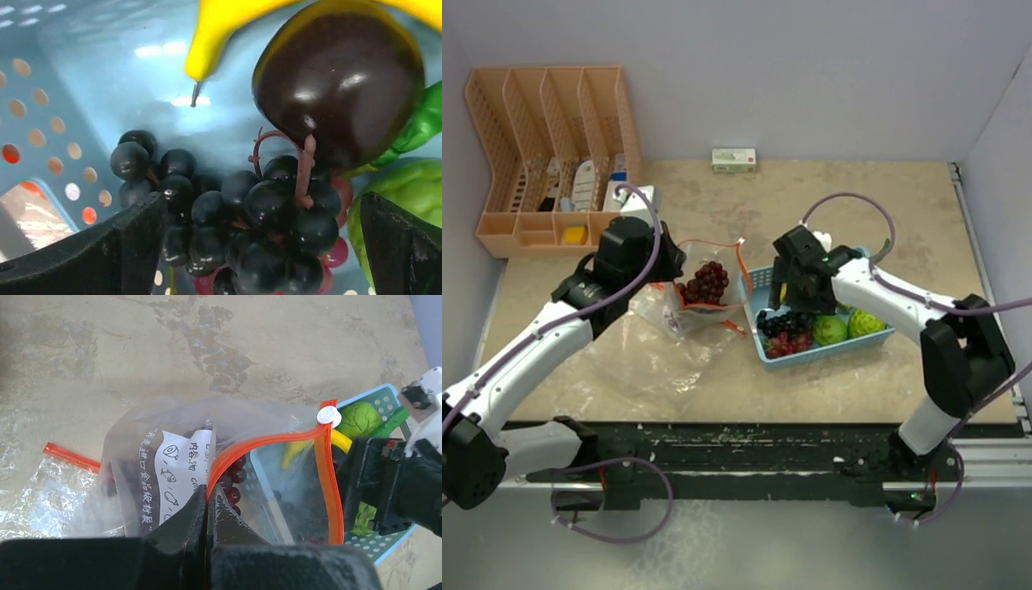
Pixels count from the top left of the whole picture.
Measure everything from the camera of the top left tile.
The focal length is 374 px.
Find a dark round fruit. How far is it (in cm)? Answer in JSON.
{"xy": [340, 76], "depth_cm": 12.4}
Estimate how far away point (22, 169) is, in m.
0.16
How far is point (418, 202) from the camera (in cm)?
15.3
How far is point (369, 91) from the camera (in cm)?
12.4
